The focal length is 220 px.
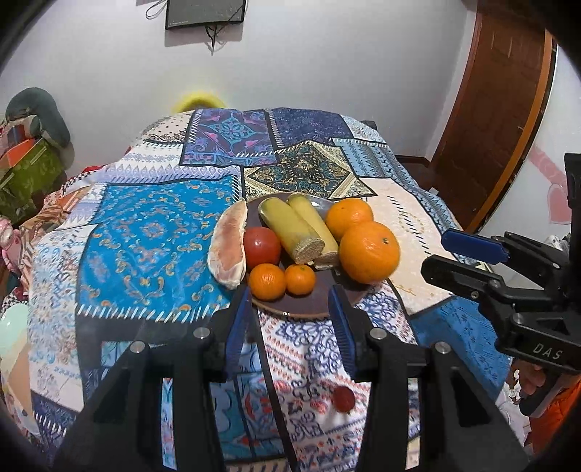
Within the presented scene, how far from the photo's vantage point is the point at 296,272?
221 millimetres

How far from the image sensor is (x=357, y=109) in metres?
1.352

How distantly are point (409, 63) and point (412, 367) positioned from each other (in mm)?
1869

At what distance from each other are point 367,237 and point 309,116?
46.9 centimetres

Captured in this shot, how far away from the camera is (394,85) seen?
4.100 feet

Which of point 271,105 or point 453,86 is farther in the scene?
point 453,86

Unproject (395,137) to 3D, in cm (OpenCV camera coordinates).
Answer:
(88.3, -82.7, 163.2)

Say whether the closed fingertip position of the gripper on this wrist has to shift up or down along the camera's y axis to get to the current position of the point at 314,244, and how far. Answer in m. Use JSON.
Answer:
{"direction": "up", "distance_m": 0.024}

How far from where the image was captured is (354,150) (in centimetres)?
49.6

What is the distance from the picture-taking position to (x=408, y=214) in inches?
14.14

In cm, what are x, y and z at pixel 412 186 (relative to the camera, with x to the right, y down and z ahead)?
(28.5, -11.2, 46.5)

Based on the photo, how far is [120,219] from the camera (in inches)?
9.43

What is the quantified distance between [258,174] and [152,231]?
222 millimetres

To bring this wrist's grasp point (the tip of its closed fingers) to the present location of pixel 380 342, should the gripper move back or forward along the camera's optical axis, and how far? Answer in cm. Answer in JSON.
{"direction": "back", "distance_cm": 6.0}

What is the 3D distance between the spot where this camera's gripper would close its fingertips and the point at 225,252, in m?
0.099

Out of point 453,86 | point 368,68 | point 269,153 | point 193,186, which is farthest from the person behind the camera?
point 453,86

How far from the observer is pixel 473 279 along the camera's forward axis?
0.089 metres

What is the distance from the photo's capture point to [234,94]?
1052mm

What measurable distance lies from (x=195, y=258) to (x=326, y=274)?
155mm

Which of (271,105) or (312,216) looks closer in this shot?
(312,216)

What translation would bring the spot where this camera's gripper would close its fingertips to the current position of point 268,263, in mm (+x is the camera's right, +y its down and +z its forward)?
(-24, -5, 99)

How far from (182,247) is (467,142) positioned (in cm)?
215.6

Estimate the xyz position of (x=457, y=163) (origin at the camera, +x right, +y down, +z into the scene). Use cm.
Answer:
(148.7, -63.1, 152.1)

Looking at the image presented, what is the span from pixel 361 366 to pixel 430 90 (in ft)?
6.987

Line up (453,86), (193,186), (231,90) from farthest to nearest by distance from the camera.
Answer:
(453,86), (231,90), (193,186)

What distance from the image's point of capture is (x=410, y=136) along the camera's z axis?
167.2cm

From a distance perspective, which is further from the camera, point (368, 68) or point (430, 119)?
point (430, 119)
